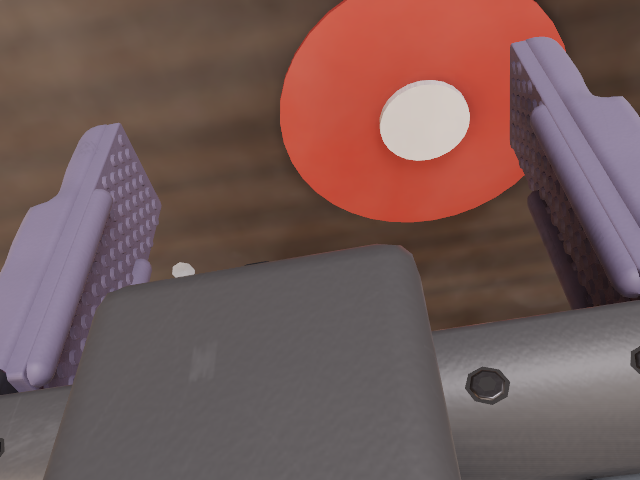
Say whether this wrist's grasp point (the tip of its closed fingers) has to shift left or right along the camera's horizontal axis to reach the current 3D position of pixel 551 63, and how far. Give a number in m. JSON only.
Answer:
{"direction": "right", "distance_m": 0.049}

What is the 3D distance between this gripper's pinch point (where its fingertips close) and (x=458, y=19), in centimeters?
7.3

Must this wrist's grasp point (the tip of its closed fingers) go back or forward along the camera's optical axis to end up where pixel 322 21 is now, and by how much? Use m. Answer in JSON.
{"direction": "forward", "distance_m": 0.041}

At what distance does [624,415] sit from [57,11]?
7.78 inches

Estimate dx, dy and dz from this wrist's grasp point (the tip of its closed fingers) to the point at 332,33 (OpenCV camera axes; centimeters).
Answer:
(0.4, -3.9, 4.3)

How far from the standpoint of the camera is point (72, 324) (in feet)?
0.377

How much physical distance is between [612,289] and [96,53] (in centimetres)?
17.7

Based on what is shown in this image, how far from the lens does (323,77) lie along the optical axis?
209 millimetres

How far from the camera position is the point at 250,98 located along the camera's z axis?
0.719 ft

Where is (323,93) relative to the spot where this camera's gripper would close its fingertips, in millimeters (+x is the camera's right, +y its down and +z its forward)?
(1, -23, 57)

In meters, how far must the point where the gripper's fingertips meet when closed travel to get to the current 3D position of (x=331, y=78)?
0.060

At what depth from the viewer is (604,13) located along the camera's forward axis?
0.201 metres

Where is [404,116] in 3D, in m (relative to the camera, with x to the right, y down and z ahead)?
(0.030, -0.044, 0.217)

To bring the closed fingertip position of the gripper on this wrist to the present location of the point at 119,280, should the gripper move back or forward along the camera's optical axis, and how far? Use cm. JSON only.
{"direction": "back", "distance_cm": 1.9}

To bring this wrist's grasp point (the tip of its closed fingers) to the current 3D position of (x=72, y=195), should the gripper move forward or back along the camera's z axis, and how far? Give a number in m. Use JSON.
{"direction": "back", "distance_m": 0.025}

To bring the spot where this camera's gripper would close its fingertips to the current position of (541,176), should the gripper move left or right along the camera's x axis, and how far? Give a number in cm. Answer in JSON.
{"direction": "right", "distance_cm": 4.7}

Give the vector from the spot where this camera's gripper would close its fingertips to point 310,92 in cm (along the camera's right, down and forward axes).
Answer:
(-0.3, -2.4, 5.7)

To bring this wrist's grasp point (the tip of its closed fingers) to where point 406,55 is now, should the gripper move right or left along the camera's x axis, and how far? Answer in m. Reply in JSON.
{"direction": "right", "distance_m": 0.029}

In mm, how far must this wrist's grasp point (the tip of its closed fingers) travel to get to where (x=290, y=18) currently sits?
63

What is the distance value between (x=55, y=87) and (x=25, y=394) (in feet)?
0.528
